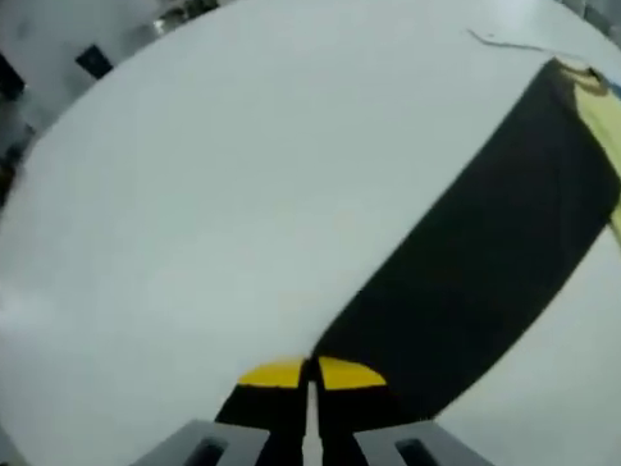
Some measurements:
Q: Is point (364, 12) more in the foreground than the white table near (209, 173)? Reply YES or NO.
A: NO
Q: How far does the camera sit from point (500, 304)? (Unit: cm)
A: 12.6 centimeters
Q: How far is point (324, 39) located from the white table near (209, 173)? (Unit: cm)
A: 25.3 centimeters
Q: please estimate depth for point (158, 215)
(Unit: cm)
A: 22.7 centimeters
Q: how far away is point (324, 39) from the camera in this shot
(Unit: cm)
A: 30.7 centimeters
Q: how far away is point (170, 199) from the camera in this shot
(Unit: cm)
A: 23.1 centimeters
